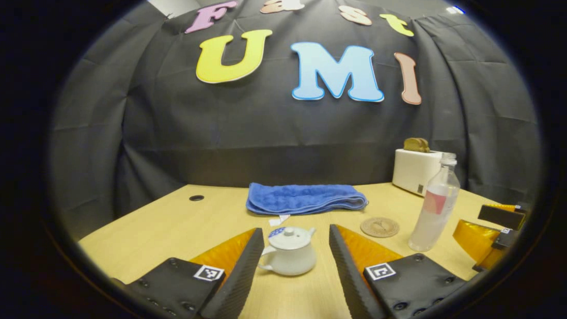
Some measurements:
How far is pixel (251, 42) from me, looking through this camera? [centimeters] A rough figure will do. 55
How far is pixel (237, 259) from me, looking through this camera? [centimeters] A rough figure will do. 9
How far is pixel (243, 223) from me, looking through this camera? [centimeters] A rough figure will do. 39
